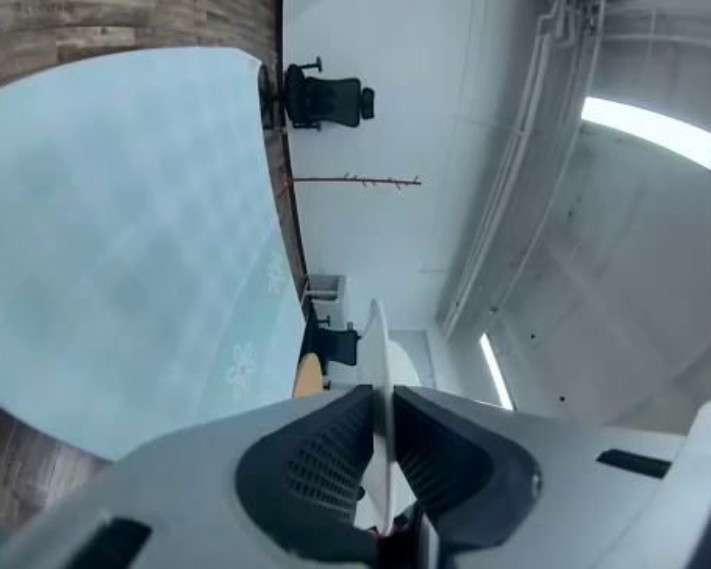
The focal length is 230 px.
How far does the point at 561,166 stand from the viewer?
186.7 centimetres

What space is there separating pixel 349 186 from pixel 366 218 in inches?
19.09

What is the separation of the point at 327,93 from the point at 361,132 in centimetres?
62.1

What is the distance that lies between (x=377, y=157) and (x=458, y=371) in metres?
3.518

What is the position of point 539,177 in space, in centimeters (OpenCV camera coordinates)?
(226.0, -132.5, 224.0)

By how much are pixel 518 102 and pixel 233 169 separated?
10.198ft

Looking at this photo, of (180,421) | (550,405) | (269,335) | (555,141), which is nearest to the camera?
(180,421)

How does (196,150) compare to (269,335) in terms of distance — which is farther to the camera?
(269,335)

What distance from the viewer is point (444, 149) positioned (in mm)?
2374

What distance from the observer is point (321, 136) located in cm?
237.3

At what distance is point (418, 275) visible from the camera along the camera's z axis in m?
3.719

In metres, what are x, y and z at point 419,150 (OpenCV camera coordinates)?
(0.716, -1.547, 2.416)

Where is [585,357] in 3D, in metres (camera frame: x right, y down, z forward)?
(2.515, 0.856, 1.874)

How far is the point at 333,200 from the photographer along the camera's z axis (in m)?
2.905

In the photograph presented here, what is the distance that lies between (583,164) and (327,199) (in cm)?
312.0

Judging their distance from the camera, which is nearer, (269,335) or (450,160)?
(269,335)

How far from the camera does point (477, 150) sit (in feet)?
7.699

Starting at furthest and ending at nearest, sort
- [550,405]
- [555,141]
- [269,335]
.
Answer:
[550,405], [555,141], [269,335]

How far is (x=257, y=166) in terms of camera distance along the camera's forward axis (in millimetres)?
594

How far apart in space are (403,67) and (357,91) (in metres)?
0.594

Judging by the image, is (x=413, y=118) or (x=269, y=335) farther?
(x=413, y=118)

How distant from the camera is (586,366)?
183.3 centimetres

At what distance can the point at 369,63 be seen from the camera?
1.808 m
